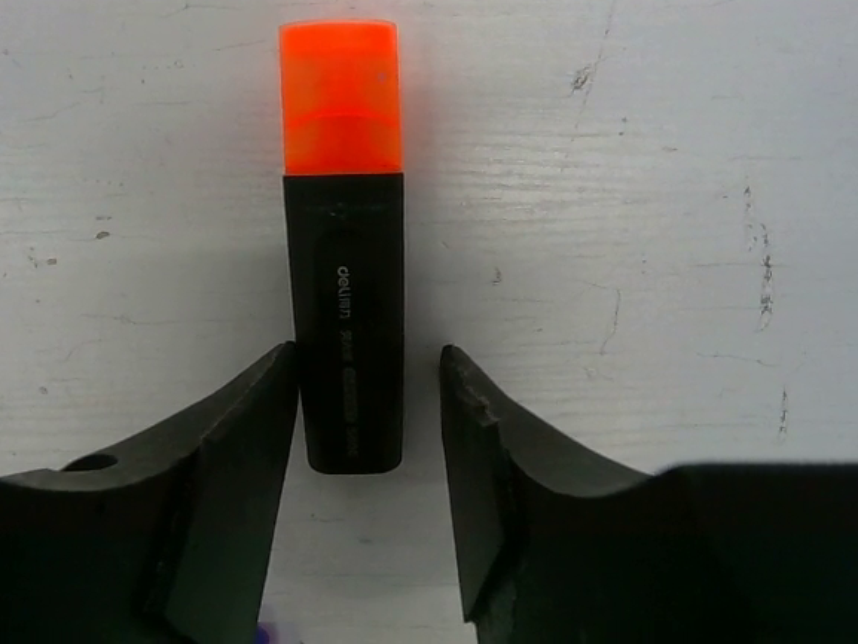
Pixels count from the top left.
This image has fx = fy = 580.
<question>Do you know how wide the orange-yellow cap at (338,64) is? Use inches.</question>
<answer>0.9 inches</answer>
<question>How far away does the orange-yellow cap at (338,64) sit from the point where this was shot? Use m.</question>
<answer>0.115 meters</answer>
